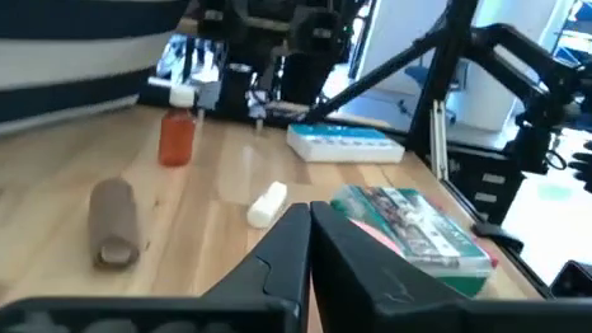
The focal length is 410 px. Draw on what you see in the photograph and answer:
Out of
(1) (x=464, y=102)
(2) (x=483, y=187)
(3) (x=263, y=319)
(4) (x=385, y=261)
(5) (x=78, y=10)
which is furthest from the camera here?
(1) (x=464, y=102)

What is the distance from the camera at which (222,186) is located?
0.529 metres

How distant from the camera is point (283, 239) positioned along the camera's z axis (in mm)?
81

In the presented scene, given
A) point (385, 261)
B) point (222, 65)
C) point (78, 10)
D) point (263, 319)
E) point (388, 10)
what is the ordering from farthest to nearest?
point (388, 10)
point (222, 65)
point (78, 10)
point (385, 261)
point (263, 319)

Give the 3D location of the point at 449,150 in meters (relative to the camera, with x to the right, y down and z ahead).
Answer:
(0.301, -0.032, 0.827)

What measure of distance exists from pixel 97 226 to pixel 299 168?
332mm

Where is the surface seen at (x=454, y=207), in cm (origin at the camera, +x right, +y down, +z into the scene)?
(23.3, 6.1, 62.3)

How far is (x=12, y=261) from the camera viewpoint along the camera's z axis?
33.1 cm

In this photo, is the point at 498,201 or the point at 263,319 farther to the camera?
the point at 498,201

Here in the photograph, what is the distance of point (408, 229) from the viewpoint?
43.1 centimetres

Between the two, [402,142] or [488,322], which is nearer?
[488,322]

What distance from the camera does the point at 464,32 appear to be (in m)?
0.723

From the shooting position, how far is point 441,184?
2.292 feet

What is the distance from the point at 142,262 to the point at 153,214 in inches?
3.14

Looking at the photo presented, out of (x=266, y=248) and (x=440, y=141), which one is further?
(x=440, y=141)

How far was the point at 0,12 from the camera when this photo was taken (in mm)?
313

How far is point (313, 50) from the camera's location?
22.19 inches

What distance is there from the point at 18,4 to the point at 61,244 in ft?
0.687

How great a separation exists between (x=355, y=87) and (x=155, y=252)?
0.507 metres

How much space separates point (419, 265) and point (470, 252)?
65 millimetres

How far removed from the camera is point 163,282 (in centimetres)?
35.2

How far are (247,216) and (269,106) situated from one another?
0.378 meters

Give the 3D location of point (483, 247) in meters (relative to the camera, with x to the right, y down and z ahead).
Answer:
(0.236, 0.101, 0.533)
